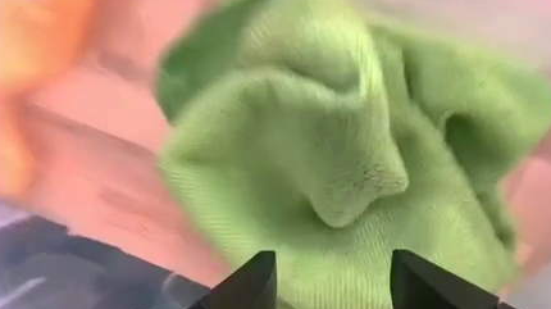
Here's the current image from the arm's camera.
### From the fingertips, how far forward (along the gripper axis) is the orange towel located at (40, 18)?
8.2 inches

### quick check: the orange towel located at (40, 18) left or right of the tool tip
Left

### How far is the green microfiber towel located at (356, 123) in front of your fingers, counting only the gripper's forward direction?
1.1 inches

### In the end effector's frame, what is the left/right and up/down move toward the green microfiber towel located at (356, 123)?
0.2 inches to the right, 1.3 inches up

